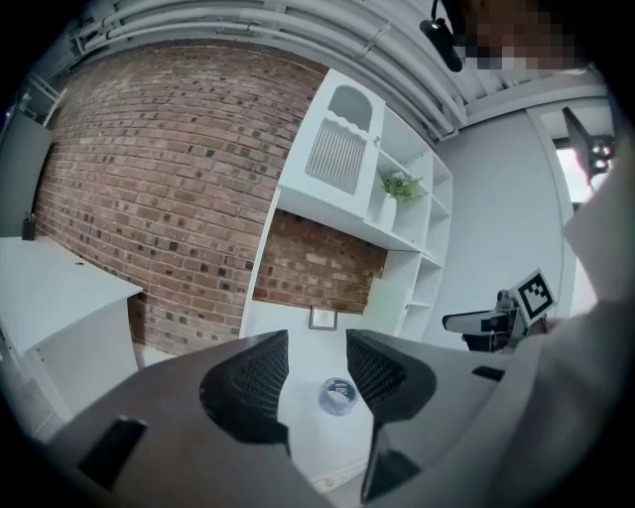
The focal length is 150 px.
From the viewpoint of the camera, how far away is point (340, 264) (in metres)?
0.859

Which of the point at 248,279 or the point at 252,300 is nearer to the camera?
the point at 252,300

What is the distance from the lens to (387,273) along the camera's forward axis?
836 millimetres

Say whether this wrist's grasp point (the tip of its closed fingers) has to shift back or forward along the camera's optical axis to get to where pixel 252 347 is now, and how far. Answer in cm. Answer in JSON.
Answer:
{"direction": "back", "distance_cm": 4.2}

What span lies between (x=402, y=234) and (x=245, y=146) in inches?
37.51

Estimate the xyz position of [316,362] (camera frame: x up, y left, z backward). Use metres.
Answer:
(-0.605, 0.005, -0.736)

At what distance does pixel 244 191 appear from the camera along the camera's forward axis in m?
0.641

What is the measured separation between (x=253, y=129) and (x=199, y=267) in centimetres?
74.8

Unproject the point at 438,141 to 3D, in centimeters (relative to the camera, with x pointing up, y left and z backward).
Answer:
(130.5, -138.7, -118.4)

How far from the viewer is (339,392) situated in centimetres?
32.3

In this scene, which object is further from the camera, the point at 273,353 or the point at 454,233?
the point at 454,233

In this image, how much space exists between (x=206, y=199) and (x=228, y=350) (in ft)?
2.502

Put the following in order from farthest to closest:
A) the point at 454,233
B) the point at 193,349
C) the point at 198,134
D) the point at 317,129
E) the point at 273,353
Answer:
the point at 454,233, the point at 193,349, the point at 198,134, the point at 317,129, the point at 273,353

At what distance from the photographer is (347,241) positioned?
86.3cm

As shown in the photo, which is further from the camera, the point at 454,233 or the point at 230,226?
the point at 454,233

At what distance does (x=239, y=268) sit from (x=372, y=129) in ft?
2.781

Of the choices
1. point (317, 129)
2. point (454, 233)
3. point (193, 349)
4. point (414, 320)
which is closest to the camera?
point (317, 129)

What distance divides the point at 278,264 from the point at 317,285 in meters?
0.244

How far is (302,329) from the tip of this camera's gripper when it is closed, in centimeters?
67.9

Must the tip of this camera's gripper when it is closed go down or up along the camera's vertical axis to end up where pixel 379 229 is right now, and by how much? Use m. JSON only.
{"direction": "up", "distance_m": 0.151}

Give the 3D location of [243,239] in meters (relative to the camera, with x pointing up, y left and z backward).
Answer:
(0.073, 0.345, -0.663)

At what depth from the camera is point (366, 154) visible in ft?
1.571

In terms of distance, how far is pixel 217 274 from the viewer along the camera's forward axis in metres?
0.632

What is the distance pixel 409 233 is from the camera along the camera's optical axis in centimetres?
73.1

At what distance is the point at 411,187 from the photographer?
570mm

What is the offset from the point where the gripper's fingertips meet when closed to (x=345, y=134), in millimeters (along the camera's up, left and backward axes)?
(492, -97, -343)

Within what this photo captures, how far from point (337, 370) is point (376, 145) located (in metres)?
1.198
